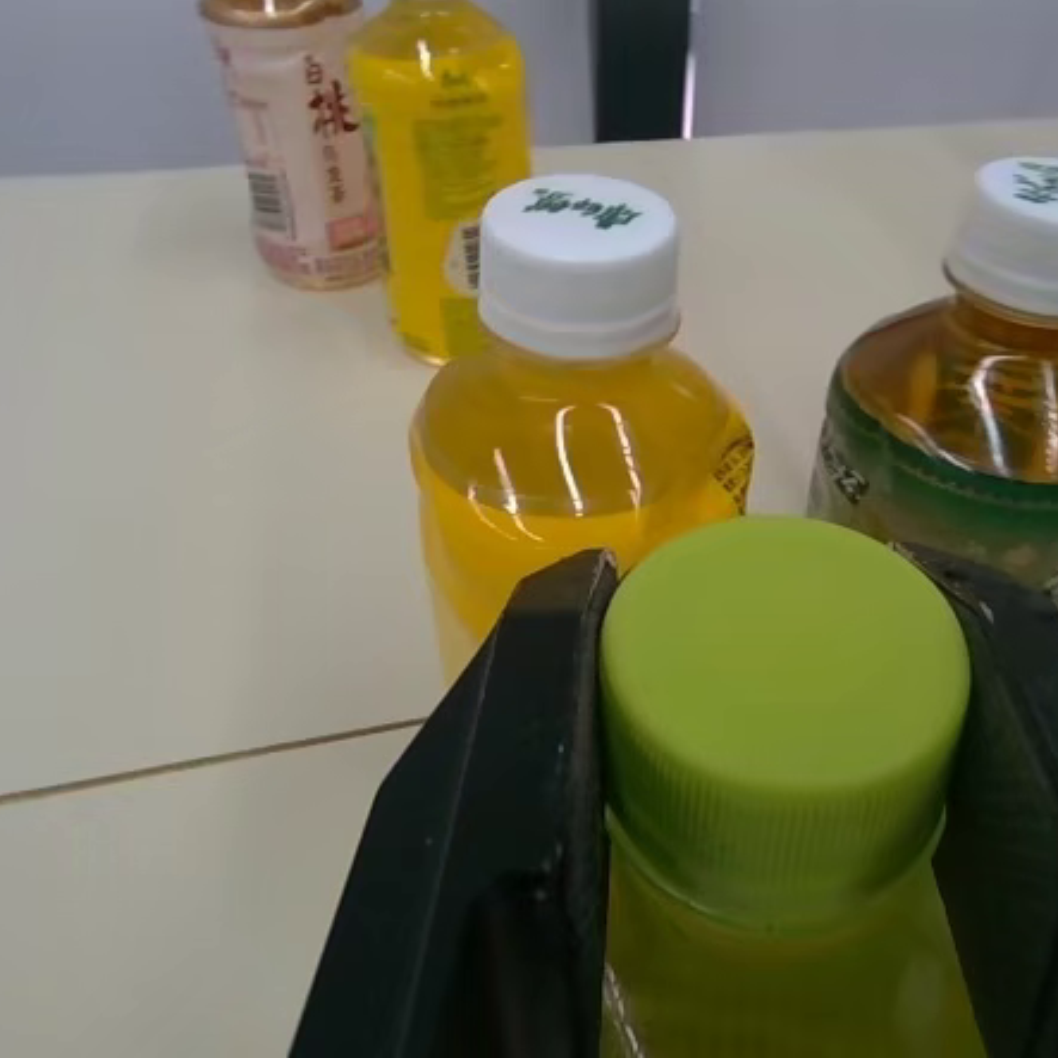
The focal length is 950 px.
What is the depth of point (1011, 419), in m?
0.167
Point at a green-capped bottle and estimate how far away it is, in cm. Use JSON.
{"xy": [989, 435], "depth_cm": 16.7}
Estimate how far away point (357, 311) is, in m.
0.416
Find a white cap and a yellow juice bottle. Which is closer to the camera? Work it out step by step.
White cap: pixel (1047, 244), depth ≈ 15.0 cm
Yellow juice bottle: pixel (438, 72), depth ≈ 31.2 cm
Compare the depths: 15.0 < 31.2
Closer: white cap
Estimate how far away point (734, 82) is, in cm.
74.0
